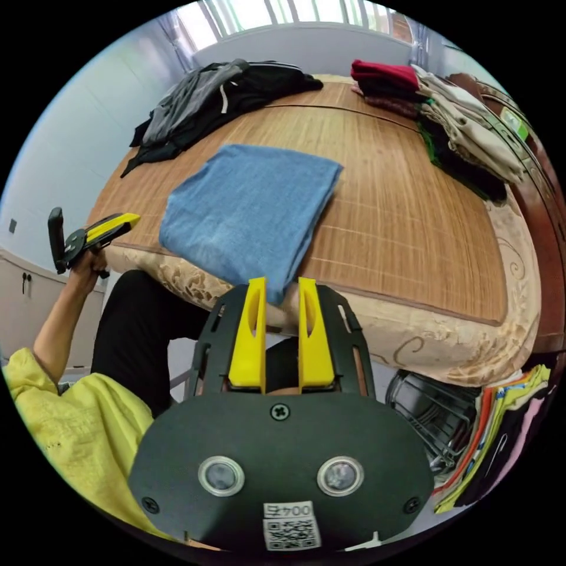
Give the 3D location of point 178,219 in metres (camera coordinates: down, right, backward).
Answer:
(-0.146, -0.226, -0.292)

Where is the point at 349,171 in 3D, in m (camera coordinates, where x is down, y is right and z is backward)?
(-0.244, 0.138, -0.281)

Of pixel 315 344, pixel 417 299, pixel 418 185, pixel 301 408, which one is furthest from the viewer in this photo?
pixel 418 185

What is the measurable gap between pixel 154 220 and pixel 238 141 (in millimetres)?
329

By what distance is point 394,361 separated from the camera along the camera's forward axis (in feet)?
0.871

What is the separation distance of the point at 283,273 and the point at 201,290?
0.551 feet

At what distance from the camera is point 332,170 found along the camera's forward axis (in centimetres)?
25.6

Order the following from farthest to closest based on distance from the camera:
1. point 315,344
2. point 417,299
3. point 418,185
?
point 418,185
point 417,299
point 315,344

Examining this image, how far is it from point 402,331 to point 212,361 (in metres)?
0.261

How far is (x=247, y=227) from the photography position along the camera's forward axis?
0.856 ft

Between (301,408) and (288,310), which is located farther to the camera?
(288,310)

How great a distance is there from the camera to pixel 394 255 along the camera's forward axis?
0.760ft

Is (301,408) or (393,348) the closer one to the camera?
(301,408)

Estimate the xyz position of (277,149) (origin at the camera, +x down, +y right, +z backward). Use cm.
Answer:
(-31.2, -1.5, -29.6)

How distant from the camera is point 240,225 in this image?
264 mm

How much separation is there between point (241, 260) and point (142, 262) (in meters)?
0.296

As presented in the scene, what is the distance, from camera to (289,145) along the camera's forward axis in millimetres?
327

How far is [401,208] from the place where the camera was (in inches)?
9.80

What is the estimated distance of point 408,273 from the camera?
222 mm

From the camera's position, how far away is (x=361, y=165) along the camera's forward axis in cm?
28.2

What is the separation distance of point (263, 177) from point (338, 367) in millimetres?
339

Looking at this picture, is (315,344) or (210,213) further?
(210,213)
